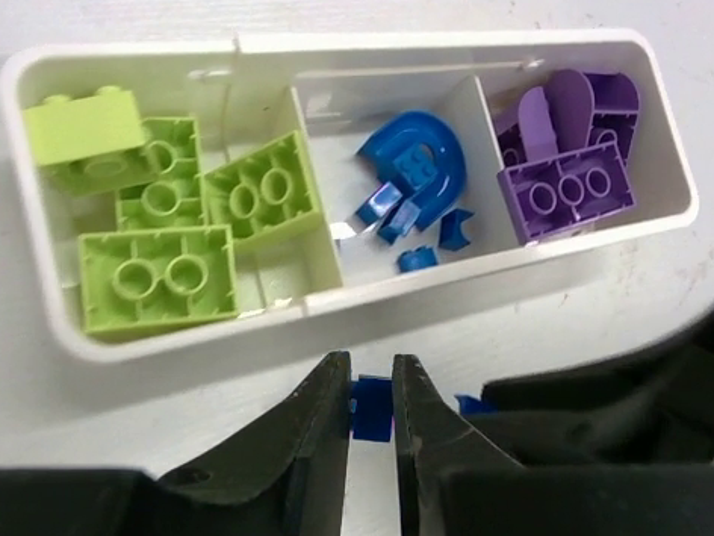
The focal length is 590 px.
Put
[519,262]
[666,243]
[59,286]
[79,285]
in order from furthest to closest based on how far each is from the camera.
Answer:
[666,243] → [519,262] → [79,285] → [59,286]

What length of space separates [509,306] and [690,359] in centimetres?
16.6

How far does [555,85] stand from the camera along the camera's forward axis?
0.285m

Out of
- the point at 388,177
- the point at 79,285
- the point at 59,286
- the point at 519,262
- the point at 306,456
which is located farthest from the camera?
the point at 388,177

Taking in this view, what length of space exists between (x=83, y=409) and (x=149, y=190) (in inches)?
3.35

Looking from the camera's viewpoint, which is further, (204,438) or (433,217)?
(433,217)

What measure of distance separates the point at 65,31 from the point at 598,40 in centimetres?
22.9

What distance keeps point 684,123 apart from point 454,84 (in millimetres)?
195

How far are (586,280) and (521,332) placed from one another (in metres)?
0.054

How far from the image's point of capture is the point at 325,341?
10.27 inches

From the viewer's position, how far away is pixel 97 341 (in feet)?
0.645

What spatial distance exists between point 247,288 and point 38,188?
90mm

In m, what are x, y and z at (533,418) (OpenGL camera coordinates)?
(0.057, -0.049, -0.185)

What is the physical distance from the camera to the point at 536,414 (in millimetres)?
188

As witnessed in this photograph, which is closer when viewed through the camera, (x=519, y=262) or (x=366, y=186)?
(x=519, y=262)

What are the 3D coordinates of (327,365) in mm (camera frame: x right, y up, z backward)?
(-6, -22, -134)

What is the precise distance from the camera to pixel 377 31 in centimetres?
30.5

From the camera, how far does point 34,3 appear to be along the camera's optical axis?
0.827 feet

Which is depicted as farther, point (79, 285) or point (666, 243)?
point (666, 243)

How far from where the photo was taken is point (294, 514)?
0.069 m

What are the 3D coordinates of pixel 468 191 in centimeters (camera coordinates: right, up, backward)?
(5.4, 3.7, -28.5)

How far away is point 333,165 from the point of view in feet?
0.902

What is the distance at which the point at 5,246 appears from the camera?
22.9cm
